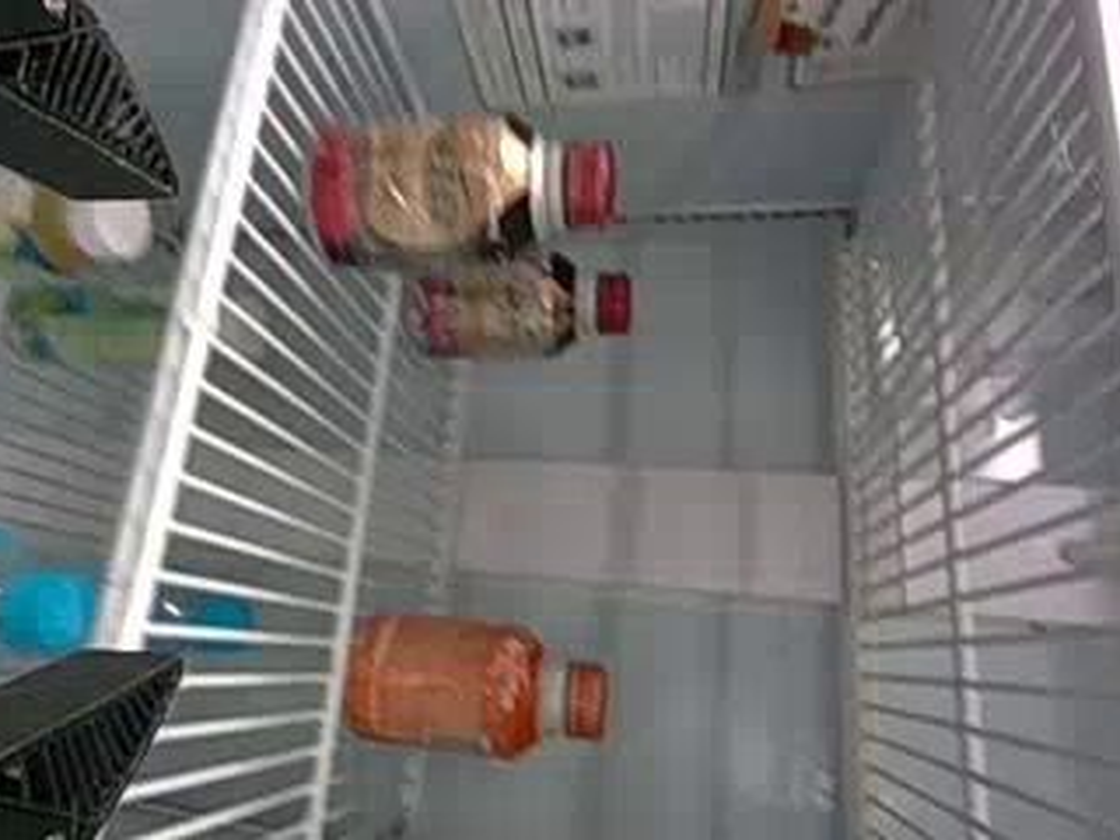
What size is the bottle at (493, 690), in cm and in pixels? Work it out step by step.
Physical size ≈ 12.8 cm
Opposite edges: (348, 670), (608, 707)
Size in pixels = √((608 − 348)² + (707 − 670)²) = 263 px
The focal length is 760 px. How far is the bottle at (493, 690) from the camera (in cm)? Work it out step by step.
Depth = focal length × physical size ÷ size in pixels = 760 × 12.8 ÷ 263 = 37.0 cm
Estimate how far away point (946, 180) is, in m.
0.36
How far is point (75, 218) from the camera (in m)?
0.36
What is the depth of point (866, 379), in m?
0.49
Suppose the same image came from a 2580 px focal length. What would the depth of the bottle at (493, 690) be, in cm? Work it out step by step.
Depth = focal length × physical size ÷ size in pixels = 2580 × 12.8 ÷ 263 = 125.6 cm
